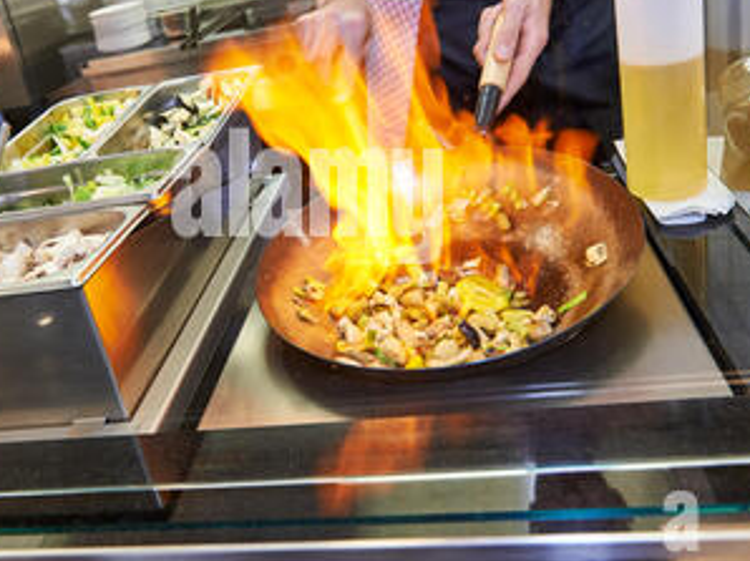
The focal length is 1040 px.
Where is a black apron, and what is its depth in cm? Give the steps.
Location: (559, 64)
Endpoints: (436, 26), (617, 71)
Size in the image = sqrt((617 - 436)**2 + (71 - 26)**2) = 187 px
Real size ~ 24.2 cm
Distance = focal length * real size / size in the image = 1040 * 24.2 / 187 = 134.6 cm
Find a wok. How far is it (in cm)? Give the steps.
Location: (524, 242)
Endpoints: (263, 308), (640, 222)
Size in the image = sqrt((640 - 263)**2 + (308 - 222)**2) = 387 px
Real size ~ 33.0 cm
Distance = focal length * real size / size in the image = 1040 * 33.0 / 387 = 88.7 cm
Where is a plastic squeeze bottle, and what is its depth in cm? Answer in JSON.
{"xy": [663, 66], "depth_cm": 83.3}
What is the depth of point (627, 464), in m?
0.626
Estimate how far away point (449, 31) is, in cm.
134.3
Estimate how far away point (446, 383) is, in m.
0.751
